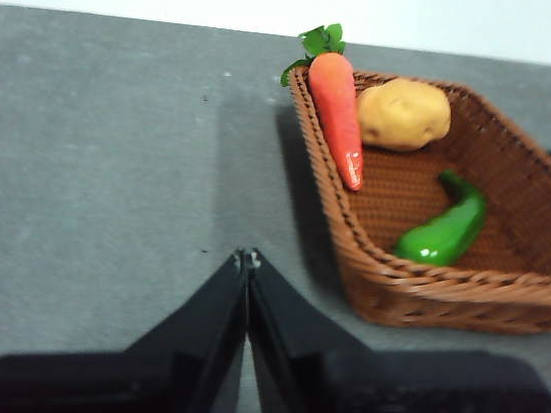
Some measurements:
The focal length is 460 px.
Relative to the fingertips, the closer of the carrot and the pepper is the pepper.
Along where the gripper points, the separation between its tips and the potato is 28.0cm.
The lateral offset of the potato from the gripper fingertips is 13.7cm to the right.
